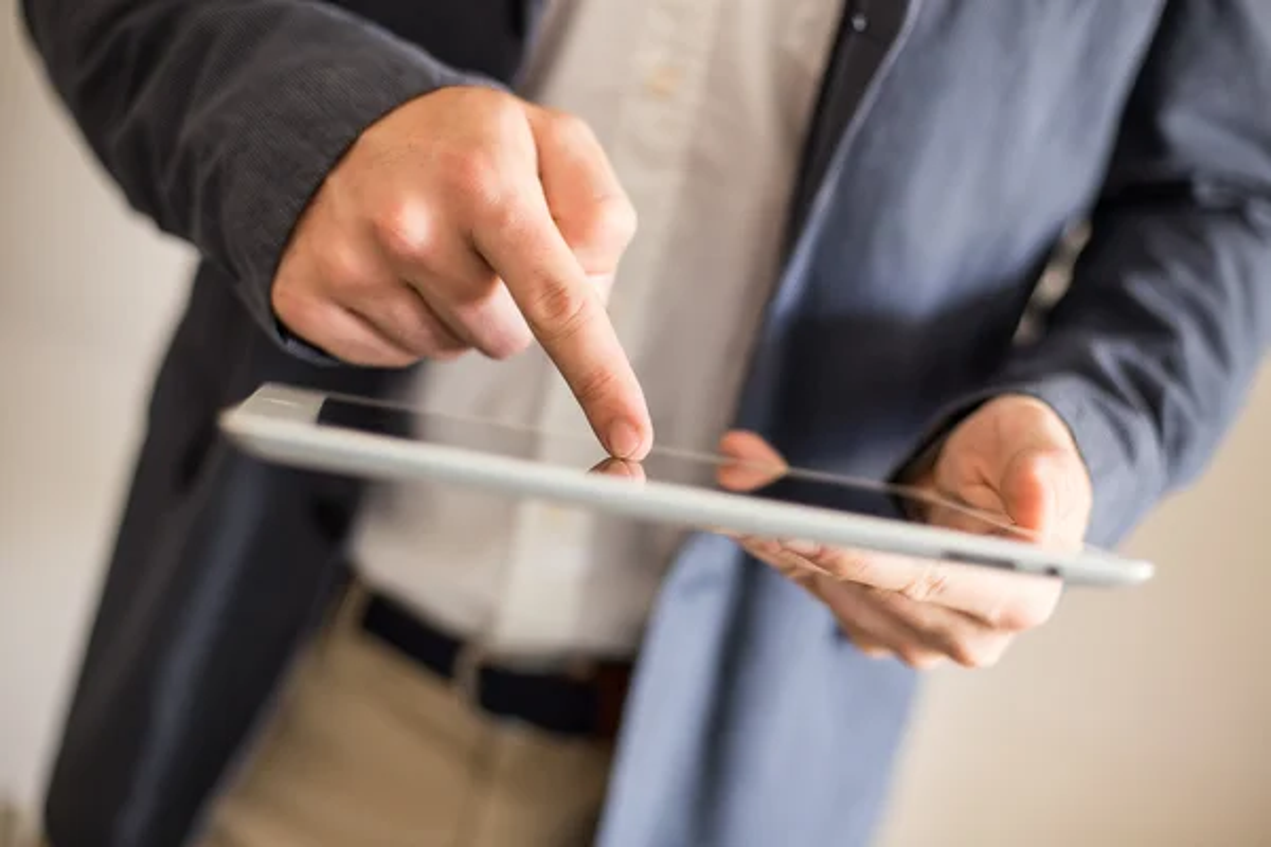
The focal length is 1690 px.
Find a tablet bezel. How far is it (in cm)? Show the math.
Pixel: (678, 505)
Opposite edges: (221, 422), (1142, 581)
Apparent span = √((1142 - 221)² + (581 - 422)²) = 935 px
Physical span ≈ 22.3 cm
Depth = focal length × physical span / apparent span = 1690 × 22.3 / 935 = 40.3 cm
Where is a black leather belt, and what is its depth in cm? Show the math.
Pixel: (503, 685)
Opposite edges: (361, 621), (619, 718)
Apparent span = √((619 - 361)² + (718 - 621)²) = 276 px
Physical span ≈ 11.8 cm
Depth = focal length × physical span / apparent span = 1690 × 11.8 / 276 = 72.3 cm
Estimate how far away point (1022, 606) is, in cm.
55.0
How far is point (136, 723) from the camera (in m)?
0.721
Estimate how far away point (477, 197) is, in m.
0.475
